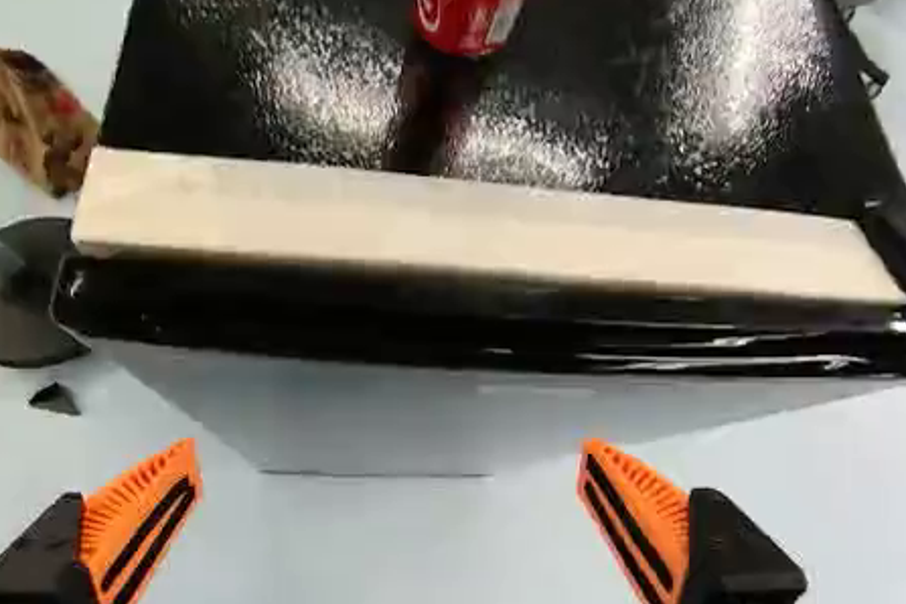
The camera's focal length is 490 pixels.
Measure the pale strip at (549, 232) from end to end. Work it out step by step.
Real size ~ 41.8 cm
Endpoints: (79, 200), (874, 255)
Apparent size = sqrt((874 - 79)**2 + (255 - 200)**2) = 797 px
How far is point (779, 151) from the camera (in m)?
0.288
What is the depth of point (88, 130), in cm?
97.4
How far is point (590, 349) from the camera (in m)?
0.243
